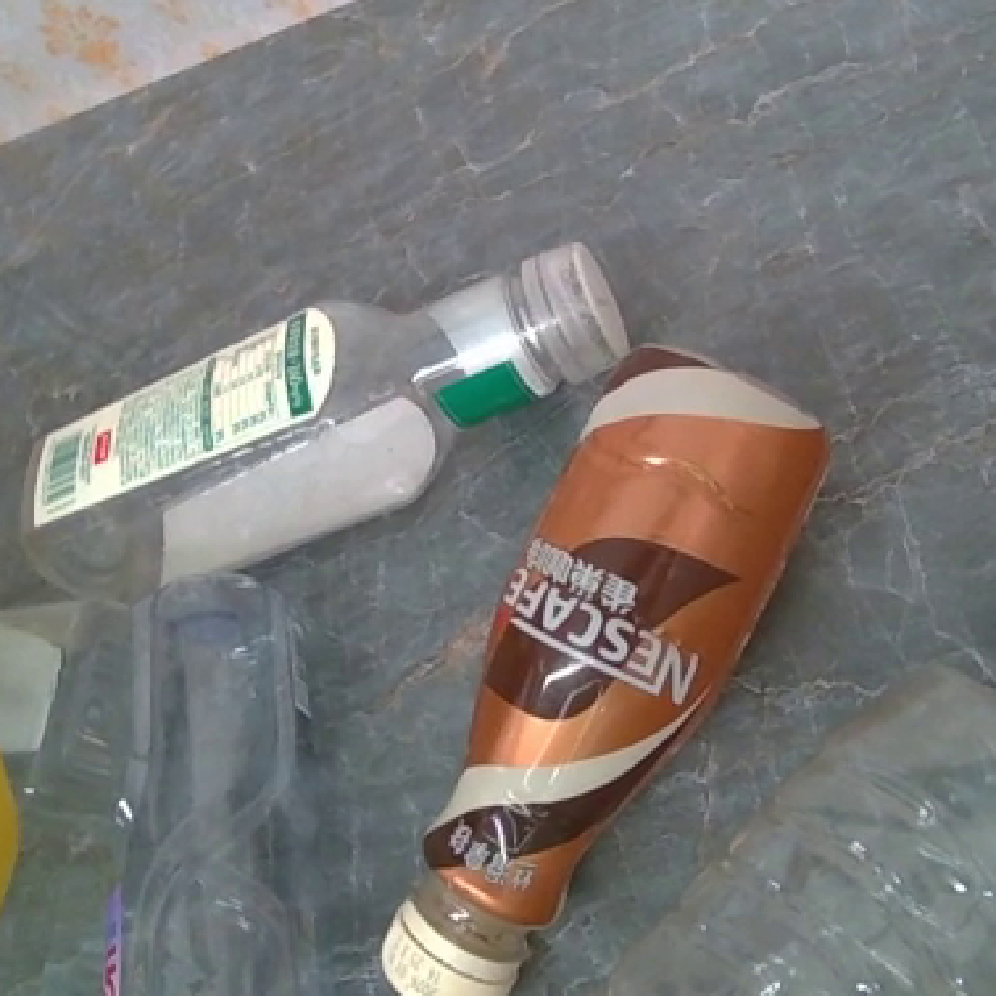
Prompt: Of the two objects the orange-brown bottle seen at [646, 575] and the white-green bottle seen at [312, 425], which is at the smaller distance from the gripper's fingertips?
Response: the orange-brown bottle

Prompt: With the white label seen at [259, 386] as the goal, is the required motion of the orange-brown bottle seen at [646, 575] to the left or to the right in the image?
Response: left

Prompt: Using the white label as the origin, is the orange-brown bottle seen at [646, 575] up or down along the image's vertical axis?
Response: down

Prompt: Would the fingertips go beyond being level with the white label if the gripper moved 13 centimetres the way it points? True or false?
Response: false

